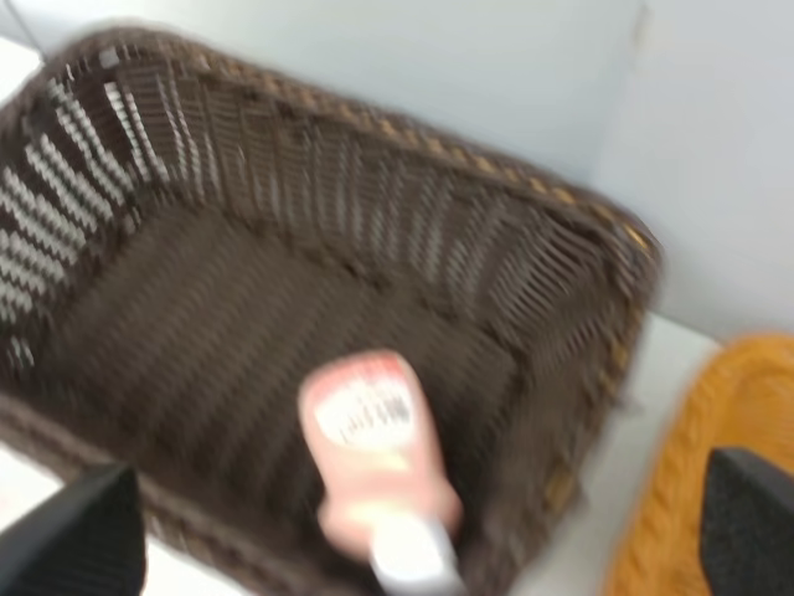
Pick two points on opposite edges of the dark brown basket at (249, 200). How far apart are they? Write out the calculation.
True size ≈ 19.4 cm
Opposite edges: (203, 561), (363, 103)
Size in the image = √((363 - 203)² + (561 - 103)²) = 485 px
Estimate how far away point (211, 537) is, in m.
0.27
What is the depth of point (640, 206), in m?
0.35
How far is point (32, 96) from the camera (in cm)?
34.6
